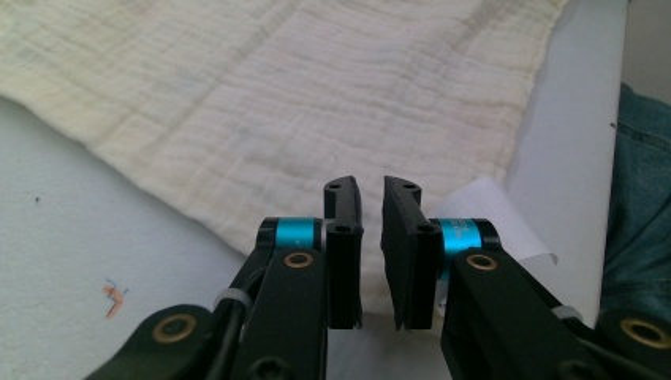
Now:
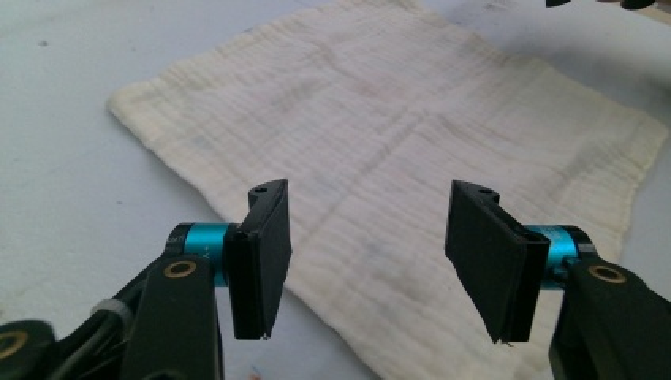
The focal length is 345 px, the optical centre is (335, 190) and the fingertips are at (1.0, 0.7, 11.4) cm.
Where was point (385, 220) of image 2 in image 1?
[261, 102]
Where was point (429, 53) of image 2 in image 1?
out of view
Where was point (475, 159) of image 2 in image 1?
[369, 26]
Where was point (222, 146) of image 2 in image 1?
[57, 56]
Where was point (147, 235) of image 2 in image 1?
out of view
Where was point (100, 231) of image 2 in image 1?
out of view
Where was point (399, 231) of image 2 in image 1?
[279, 110]
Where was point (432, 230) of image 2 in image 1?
[318, 103]
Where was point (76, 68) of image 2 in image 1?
out of view
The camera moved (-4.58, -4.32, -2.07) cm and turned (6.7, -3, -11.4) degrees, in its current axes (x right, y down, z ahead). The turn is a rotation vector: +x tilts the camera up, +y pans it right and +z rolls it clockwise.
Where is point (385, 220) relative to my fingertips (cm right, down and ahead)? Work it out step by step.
Match in image 1: (261, 102)
Lens distortion: small
With the camera's turn undone = (261, 102) rotated by (-6.7, 3, 11.4) degrees = (295, 134)
Parallax in x = 295 - 385 = -90 px
Pixels from centre = 295 - 335 = -40 px
Depth = (focal length × move right - pixels from centre × move ahead) / parallax = (345 × (-4.58) - (-40) × (-2.07)) / (-90) = (-1580.1 - 82.8) / (-90) = -1662.9 / (-90) = 18.5 cm
Right of the camera = (x - centre x) × depth / focal length = (385 - 335) × 18.5 / 345 = 2.7 cm
Down from the camera = (y - centre y) × depth / focal length = (220 - 190) × 18.5 / 345 = 1.6 cm
Offset = (right, down, depth) - fingertips = (2.7, 1.6, 18.5) - (1.0, 0.7, 11.4) = (1.7, 0.9, 7.1) cm
Would closing now pinch that exact spot? no
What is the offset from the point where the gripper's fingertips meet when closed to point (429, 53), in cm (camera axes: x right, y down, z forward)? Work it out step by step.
Match in image 1: out of view, so can't triangulate
Depth ≈ 29.8 cm
Right of the camera = (x - centre x) × depth / focal length = (429 - 335) × 29.8 / 345 = 8.1 cm
Down from the camera = (y - centre y) × depth / focal length = (53 - 190) × 29.8 / 345 = -11.8 cm
Offset = (right, down, depth) - fingertips = (8.1, -11.8, 29.8) - (1.0, 0.7, 11.4) = (7.1, -12.5, 18.4) cm
Would closing now pinch that exact spot? no
